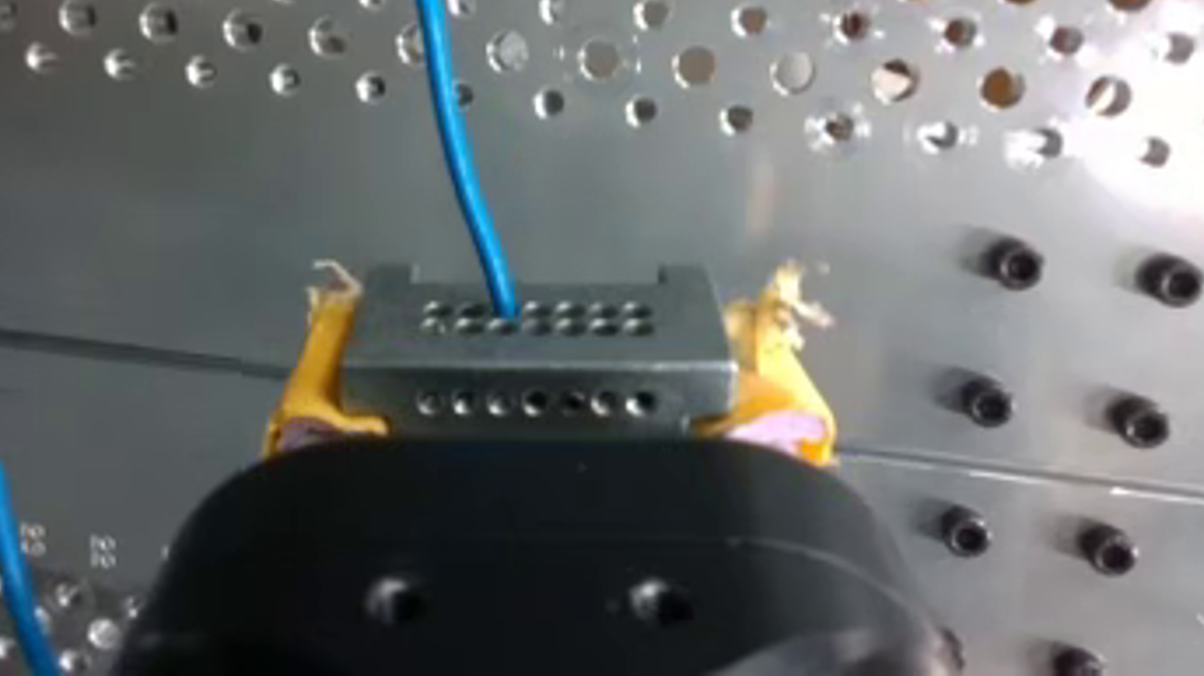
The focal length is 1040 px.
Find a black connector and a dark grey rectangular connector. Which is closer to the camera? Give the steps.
Black connector: at (1170, 281), depth: about 21.0 cm
Dark grey rectangular connector: at (610, 362), depth: about 11.4 cm
Compare the depths: 11.4 < 21.0
Answer: dark grey rectangular connector
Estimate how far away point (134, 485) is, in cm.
26.8
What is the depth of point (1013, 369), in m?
0.221
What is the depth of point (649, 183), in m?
0.226
